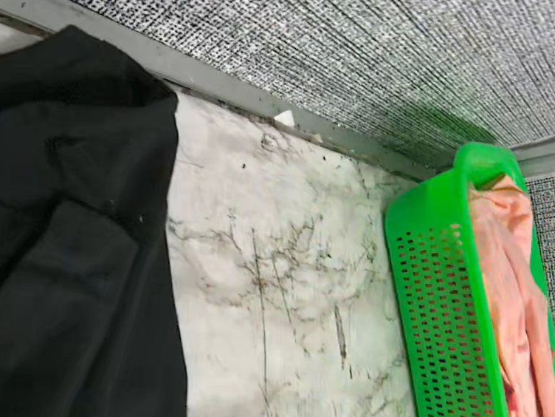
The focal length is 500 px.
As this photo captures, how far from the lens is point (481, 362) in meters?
0.408

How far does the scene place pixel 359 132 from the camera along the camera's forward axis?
1.568ft

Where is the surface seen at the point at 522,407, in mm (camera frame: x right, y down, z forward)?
(219, 164, 428)

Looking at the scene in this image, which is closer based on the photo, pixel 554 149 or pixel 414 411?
pixel 414 411

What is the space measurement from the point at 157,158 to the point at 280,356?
0.155 meters

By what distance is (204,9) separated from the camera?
0.960 ft

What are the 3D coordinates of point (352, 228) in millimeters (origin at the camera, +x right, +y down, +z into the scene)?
(68, 17, 435)

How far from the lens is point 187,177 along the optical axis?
290 millimetres

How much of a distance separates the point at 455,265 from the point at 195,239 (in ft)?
0.789

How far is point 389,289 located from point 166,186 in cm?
28.6

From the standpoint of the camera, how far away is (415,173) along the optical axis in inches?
22.70

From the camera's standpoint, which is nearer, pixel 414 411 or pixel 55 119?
pixel 55 119

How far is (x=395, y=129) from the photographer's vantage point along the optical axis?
19.47 inches

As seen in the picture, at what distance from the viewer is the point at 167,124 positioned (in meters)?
0.255

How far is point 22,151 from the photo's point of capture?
206 millimetres

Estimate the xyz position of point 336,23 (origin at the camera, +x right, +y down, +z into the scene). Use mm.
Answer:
(41, -114, 323)

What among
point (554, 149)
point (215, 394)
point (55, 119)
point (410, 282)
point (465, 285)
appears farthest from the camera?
point (554, 149)

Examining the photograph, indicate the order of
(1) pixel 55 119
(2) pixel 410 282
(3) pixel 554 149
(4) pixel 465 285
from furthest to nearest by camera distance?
(3) pixel 554 149, (2) pixel 410 282, (4) pixel 465 285, (1) pixel 55 119

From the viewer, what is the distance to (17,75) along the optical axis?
0.209 m

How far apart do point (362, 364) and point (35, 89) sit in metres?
0.312

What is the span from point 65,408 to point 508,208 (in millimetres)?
453

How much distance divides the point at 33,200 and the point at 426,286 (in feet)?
1.110

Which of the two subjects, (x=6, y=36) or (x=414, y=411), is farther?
(x=414, y=411)
